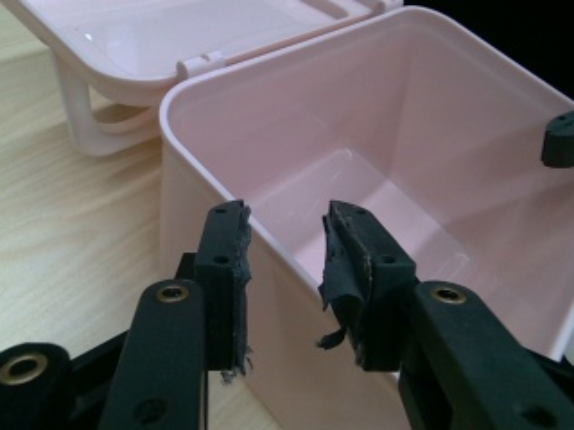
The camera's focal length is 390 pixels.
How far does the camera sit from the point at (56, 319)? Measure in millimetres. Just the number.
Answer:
203
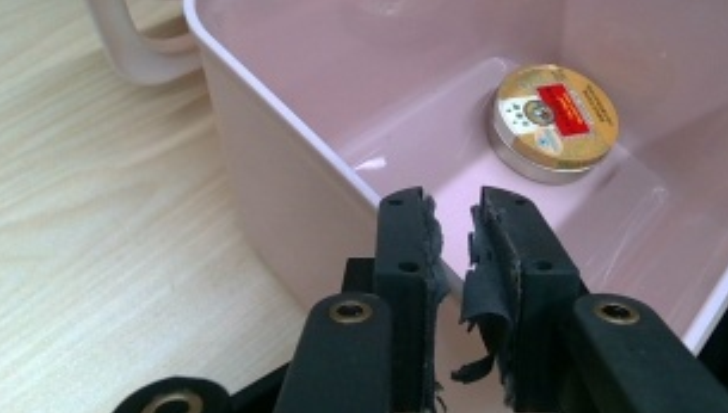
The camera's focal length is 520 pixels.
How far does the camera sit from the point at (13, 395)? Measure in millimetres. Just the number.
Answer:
205
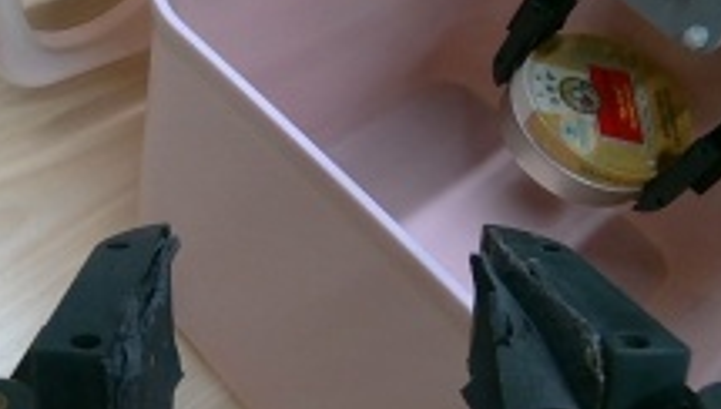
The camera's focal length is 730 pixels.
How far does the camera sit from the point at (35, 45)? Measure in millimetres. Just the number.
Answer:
264
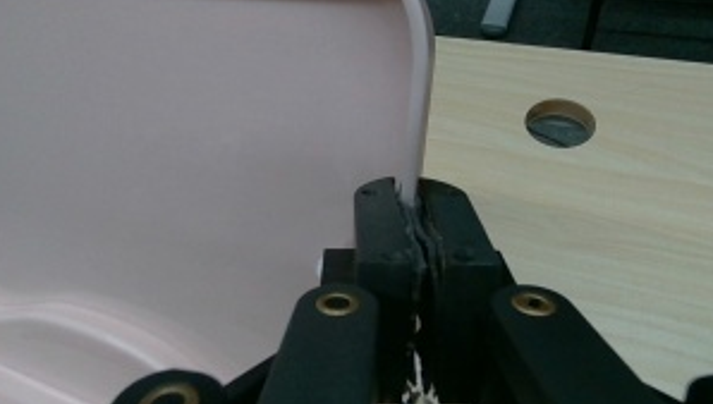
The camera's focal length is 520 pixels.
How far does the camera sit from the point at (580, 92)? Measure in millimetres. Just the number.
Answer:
397
